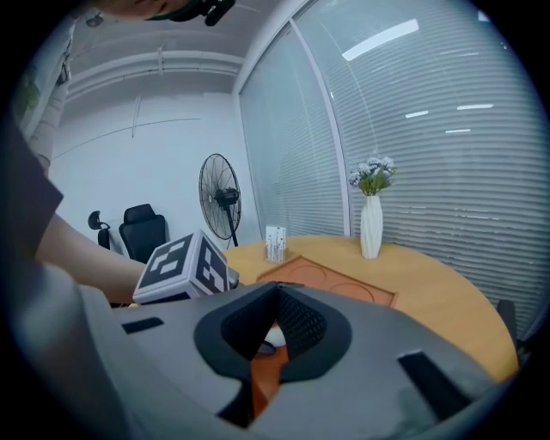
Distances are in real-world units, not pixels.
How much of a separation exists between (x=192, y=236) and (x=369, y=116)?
718mm

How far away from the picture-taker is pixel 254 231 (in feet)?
5.254

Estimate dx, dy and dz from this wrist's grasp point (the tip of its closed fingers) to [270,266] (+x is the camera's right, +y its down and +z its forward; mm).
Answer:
(-14, 125, 343)

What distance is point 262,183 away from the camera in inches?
50.52

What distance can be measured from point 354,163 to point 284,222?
27.83 inches

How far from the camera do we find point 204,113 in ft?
4.245

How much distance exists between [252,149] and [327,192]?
102.1cm

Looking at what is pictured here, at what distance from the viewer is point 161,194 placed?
116.9 cm

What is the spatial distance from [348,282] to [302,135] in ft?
2.695

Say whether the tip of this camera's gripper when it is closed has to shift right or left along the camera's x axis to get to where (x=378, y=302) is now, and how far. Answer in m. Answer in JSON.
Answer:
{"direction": "right", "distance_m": 0.172}

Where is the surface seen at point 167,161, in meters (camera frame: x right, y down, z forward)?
(-1.252, -0.650, 1.160)

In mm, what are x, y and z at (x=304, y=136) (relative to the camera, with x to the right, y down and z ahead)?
(176, -501, 711)

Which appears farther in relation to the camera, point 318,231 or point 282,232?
point 318,231

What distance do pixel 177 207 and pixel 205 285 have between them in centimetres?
159.7

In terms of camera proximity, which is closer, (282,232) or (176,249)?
(176,249)

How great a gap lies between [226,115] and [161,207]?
4.687 feet

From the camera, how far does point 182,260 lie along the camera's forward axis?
86 mm

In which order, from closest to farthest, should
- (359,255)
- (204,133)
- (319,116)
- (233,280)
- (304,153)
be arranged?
(233,280) → (359,255) → (319,116) → (304,153) → (204,133)

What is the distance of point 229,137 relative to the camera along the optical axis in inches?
57.65

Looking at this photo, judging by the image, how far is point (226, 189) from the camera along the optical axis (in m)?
1.170

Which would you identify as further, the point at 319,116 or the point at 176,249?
the point at 319,116

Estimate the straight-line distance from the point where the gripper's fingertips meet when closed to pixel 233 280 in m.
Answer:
0.065

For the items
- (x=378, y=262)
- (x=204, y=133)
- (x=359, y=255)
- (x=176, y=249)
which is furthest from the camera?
(x=204, y=133)

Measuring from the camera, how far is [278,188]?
1078 millimetres

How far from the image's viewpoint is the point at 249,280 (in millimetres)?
374

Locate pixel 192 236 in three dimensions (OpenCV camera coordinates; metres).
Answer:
(-0.082, 0.019, 0.113)

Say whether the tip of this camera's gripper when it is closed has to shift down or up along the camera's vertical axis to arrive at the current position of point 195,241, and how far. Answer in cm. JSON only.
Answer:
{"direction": "up", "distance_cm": 3.1}
